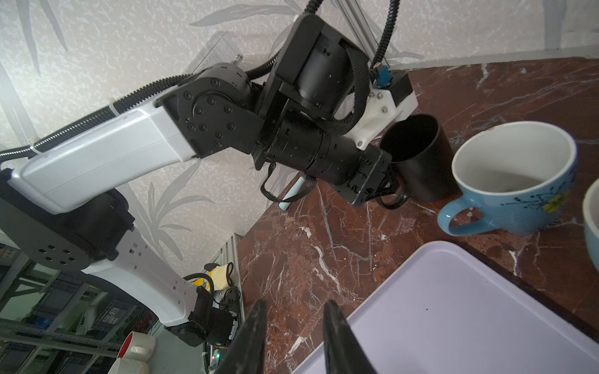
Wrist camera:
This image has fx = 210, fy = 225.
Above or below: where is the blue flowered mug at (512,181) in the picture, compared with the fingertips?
above
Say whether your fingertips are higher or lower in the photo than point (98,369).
higher
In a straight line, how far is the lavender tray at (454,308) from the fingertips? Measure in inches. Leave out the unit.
10.2
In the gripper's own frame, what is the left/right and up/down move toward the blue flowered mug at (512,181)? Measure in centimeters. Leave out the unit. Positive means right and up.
(27.3, -2.1)
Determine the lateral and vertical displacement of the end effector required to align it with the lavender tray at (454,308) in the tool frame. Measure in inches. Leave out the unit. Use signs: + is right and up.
(7.6, -5.6)
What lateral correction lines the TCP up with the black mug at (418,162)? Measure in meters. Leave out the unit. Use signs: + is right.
0.168
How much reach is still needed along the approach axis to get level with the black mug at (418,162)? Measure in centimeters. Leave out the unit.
19.4
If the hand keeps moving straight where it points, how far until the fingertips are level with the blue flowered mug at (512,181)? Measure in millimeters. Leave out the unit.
169
